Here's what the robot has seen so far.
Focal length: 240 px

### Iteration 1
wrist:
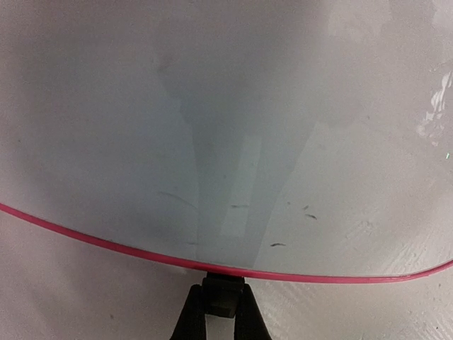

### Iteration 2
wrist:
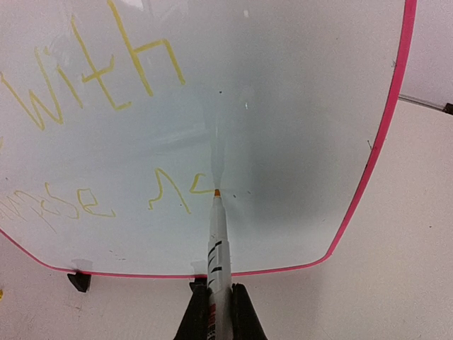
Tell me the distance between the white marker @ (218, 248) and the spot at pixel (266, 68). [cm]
8.0
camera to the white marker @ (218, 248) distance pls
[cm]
10.7
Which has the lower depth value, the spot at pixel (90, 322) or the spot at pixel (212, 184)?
spot at pixel (212, 184)
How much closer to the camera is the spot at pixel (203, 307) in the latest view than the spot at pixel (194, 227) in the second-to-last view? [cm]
2.2
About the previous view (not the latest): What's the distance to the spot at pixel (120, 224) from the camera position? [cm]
9.5
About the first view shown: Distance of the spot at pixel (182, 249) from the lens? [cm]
9.7
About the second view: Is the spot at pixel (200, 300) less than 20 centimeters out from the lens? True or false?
true
